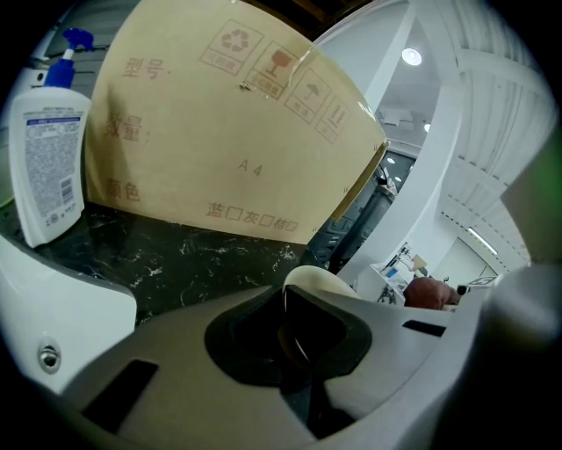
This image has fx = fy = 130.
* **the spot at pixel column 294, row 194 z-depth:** 25.6 cm.
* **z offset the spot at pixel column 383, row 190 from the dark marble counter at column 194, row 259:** 96.7 cm.
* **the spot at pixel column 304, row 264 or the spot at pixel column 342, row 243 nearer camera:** The spot at pixel column 304, row 264.
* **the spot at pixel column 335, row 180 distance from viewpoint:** 27.2 cm.
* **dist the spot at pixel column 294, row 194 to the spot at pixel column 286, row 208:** 3.4 cm.
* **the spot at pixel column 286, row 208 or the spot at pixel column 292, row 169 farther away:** The spot at pixel column 286, row 208.
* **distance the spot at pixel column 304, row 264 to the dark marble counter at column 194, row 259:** 18.1 cm.
